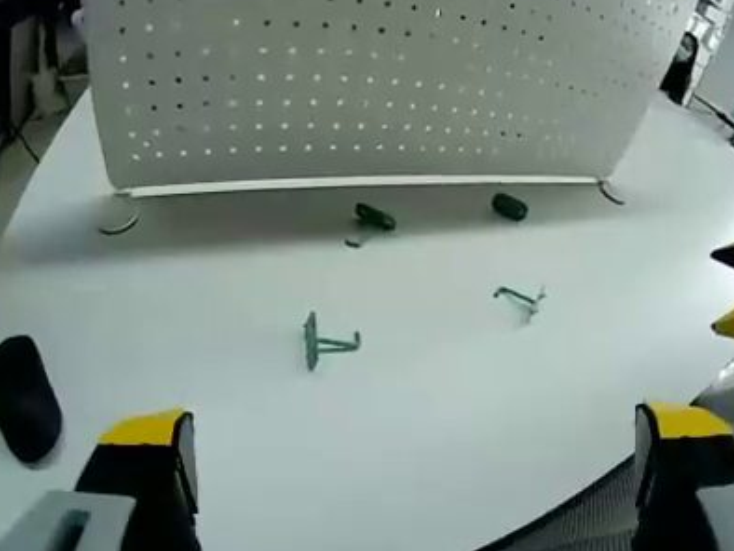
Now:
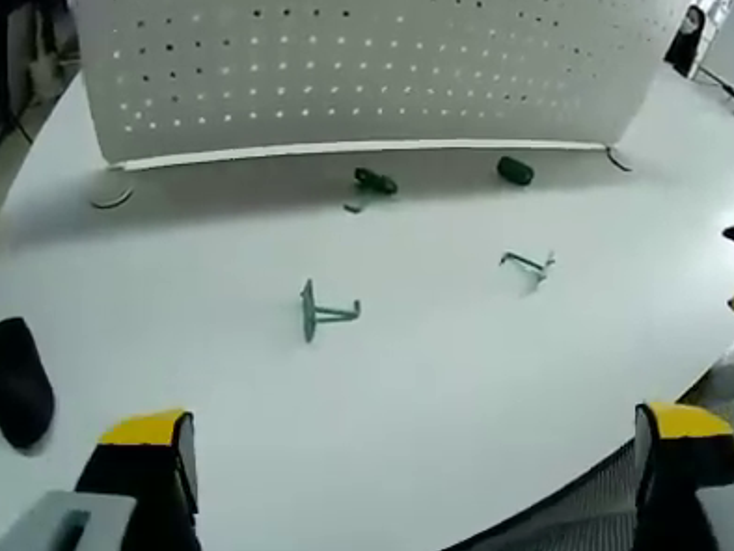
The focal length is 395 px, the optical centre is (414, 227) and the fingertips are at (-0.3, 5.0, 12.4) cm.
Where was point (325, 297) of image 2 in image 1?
[327, 328]
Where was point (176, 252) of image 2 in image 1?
[182, 280]
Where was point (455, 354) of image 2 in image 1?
[451, 384]
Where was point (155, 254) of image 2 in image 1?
[162, 281]
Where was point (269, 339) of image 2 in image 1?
[271, 367]
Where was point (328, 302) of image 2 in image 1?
[330, 333]
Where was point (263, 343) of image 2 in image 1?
[266, 370]
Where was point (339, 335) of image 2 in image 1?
[341, 365]
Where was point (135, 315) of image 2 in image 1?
[142, 340]
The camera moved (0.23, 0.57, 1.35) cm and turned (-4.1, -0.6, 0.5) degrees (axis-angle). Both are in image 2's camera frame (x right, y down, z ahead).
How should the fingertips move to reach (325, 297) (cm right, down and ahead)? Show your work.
Same point in image 1: (327, 328)
Lens distortion: small
Without the rotation = (327, 328) rotated by (4.1, 0.6, -0.5) degrees = (333, 299)
Shift in x = 333 - 325 = 8 px, too small to triangulate
Depth ~ 29.0 cm
Right of the camera ~ -6.7 cm
Down from the camera ~ 5.3 cm
From the fingertips = (right, down, depth) - fingertips = (-6.7, 5.3, 29.0) - (-0.3, 5.0, 12.4) = (-6.4, 0.3, 16.6) cm
Is that point where the fingertips would close? no
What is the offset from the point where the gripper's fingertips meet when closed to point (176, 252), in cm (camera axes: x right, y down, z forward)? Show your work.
Same point in image 1: (182, 280)
Lens distortion: too large to triangulate
Depth ~ 28.0 cm
Right of the camera ~ -19.4 cm
Down from the camera ~ 2.0 cm
From the fingertips = (right, down, depth) - fingertips = (-19.4, 2.0, 28.0) - (-0.3, 5.0, 12.4) = (-19.1, -3.0, 15.6) cm
Is that point where the fingertips would close? no
